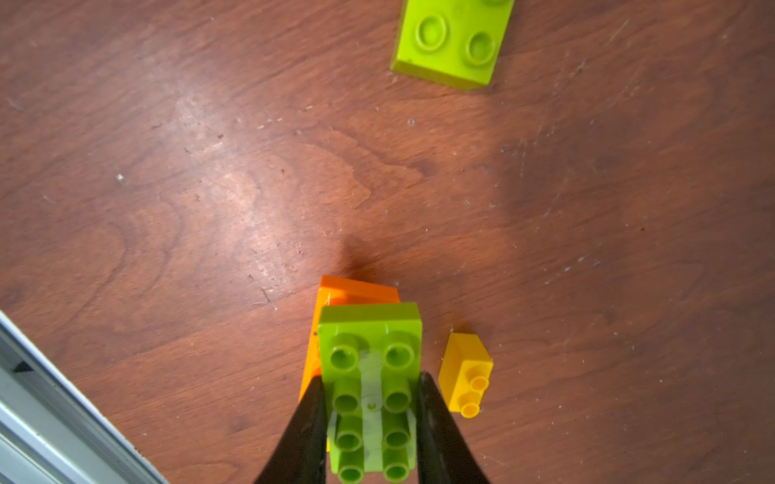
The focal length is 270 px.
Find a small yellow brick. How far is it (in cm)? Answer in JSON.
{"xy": [466, 372], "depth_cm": 13.3}
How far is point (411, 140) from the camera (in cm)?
11.3
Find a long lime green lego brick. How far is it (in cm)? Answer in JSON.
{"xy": [369, 376], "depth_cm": 8.4}
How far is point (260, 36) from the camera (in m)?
0.098
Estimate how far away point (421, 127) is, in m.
0.112
